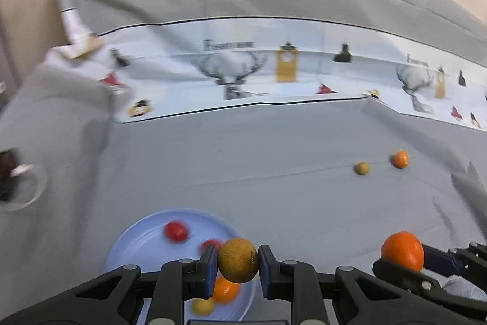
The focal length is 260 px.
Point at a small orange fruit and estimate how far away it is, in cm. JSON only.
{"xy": [399, 159], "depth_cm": 50.1}
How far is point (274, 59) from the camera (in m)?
0.63
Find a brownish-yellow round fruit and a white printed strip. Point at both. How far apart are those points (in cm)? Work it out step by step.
Brownish-yellow round fruit: pixel (238, 260), depth ≈ 12.7 cm
White printed strip: pixel (246, 71), depth ≈ 63.9 cm
Gap across the image ≈ 34.9 cm
Depth gap = 63.9 - 12.7 = 51.2 cm
Distance = sqrt(gap across the image^2 + depth gap^2) = sqrt(34.9^2 + 51.2^2) = 62.0 cm
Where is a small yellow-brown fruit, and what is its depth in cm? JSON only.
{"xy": [362, 168], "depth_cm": 47.7}
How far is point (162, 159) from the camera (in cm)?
47.3
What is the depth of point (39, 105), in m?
0.30
